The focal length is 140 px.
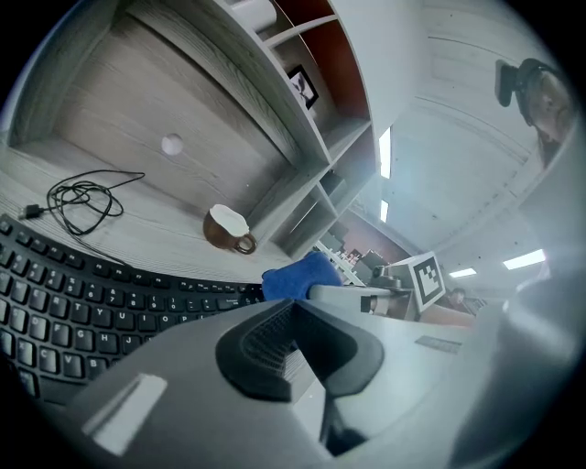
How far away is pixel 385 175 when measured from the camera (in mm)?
2173

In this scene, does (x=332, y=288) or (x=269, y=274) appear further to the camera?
(x=269, y=274)

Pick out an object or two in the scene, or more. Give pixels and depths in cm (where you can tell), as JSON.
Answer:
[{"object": "black keyboard", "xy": [73, 298]}, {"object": "brown cup", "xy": [225, 228], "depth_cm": 26.0}, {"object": "coiled black cable", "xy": [83, 195]}, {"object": "cloth", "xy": [298, 278], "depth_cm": 18.4}]

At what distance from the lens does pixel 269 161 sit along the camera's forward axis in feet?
1.295

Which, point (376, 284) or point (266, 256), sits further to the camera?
point (266, 256)

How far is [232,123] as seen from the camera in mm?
270

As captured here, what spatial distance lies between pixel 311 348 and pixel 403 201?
4.116 metres

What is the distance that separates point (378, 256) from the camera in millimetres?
2216

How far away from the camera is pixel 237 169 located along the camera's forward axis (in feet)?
1.171

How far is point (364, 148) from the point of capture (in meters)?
0.466

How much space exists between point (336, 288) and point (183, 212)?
355 mm

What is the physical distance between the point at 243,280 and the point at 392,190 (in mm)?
3981

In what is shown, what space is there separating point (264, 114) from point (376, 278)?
1.420ft

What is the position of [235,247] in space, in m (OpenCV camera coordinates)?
(-0.134, 0.035, 0.312)

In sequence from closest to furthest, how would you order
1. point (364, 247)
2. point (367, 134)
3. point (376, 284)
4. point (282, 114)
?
point (376, 284) → point (282, 114) → point (367, 134) → point (364, 247)

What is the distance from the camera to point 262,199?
18.03 inches

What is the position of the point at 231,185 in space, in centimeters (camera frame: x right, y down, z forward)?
(-18.0, -14.0, 37.5)

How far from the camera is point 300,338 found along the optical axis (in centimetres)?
9.5
